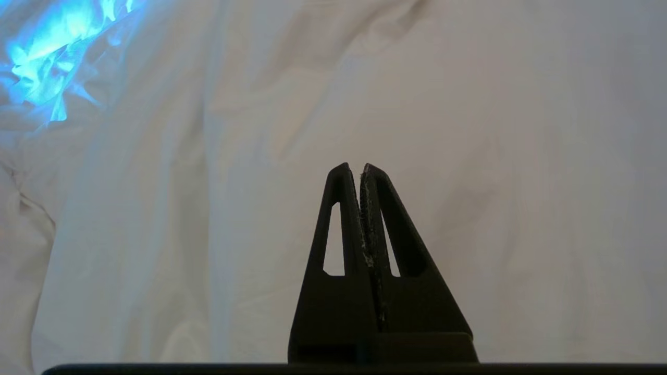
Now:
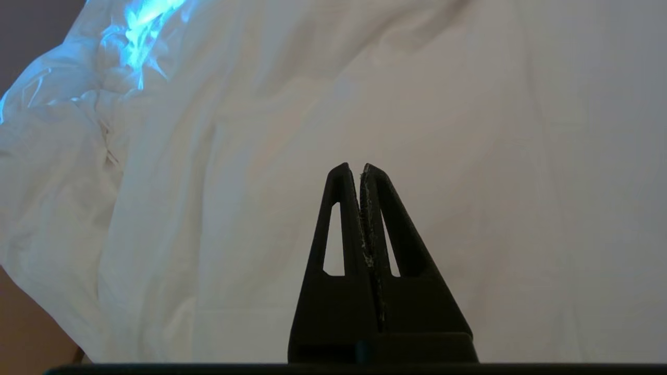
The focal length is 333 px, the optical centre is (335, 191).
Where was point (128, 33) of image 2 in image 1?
[16, 70]
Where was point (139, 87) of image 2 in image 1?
[58, 118]
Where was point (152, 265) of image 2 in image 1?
[124, 304]
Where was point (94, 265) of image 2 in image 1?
[16, 337]
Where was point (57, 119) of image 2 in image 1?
out of view
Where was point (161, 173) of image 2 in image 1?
[122, 197]
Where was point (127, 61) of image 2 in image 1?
[24, 97]
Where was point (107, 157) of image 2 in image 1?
[21, 201]
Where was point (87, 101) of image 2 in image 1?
out of view
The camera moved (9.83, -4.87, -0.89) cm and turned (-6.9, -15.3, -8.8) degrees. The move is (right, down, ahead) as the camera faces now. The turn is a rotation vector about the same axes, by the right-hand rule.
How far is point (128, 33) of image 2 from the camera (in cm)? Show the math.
In image 1: (16, 70)
Lens distortion: small
Without the rotation = (16, 70) rotated by (6.9, 15.3, 8.8) degrees = (163, 13)
Shift in x = 163 - 128 = 35 px
Pixels from centre = 163 - 335 = -172 px
Depth = (focal length * move right - pixels from centre * move ahead) / shift = (333 * 9.83 - (-172) * (-0.89)) / 35 = (3273.39 - 153.08) / 35 = 3120.31 / 35 = 89.2 cm
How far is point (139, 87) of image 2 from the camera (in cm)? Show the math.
In image 1: (58, 118)
Lens distortion: small
Without the rotation = (58, 118) rotated by (6.9, 15.3, 8.8) degrees = (191, 59)
Shift in x = 191 - 139 = 52 px
Pixels from centre = 191 - 335 = -144 px
Depth = (focal length * move right - pixels from centre * move ahead) / shift = (333 * 9.83 - (-144) * (-0.89)) / 52 = (3273.39 - 128.16) / 52 = 3145.23 / 52 = 60.5 cm
